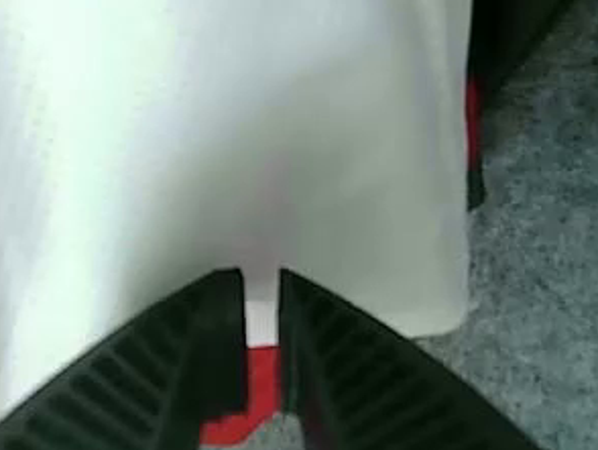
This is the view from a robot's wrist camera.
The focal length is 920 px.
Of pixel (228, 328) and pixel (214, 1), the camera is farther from pixel (228, 328).
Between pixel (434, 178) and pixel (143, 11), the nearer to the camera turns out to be pixel (143, 11).
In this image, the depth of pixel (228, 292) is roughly 11.4 cm.
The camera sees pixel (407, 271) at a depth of 12.7 cm.
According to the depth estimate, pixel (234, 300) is 11.4 cm from the camera.
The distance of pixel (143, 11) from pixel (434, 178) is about 4.7 cm.
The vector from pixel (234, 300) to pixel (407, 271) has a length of 2.7 cm.
